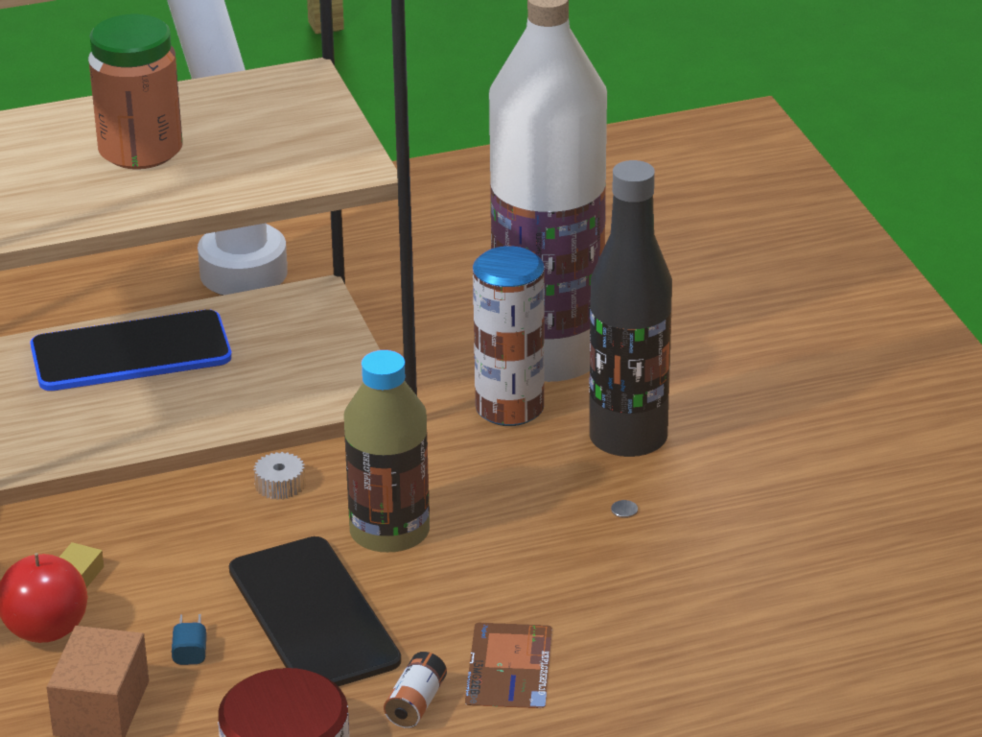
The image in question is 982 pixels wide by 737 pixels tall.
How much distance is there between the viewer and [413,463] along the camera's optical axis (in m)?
2.00

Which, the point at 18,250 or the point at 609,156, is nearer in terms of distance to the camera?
the point at 18,250

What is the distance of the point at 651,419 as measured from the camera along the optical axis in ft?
6.92

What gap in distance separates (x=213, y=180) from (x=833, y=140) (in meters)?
2.23

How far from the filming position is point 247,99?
2144 mm

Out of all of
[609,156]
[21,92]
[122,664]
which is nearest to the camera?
[122,664]

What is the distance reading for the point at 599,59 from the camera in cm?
436.8

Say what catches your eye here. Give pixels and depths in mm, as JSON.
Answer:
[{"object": "battery", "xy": [415, 689], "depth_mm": 1870}, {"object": "phone", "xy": [315, 611], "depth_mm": 1964}]

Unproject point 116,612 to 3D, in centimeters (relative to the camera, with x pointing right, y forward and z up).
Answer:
(-26.2, 197.9, -17.1)

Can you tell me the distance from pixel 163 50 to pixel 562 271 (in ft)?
1.16

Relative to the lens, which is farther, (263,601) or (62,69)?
(62,69)

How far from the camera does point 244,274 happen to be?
2.29 meters

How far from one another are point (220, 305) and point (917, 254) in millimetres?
1809

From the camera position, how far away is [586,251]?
2.15 metres

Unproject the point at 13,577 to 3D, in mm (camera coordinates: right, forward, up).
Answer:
(-326, 1928, -142)

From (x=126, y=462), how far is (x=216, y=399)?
10.0 centimetres

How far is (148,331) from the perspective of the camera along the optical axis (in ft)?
7.32

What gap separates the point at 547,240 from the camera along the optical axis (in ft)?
7.00
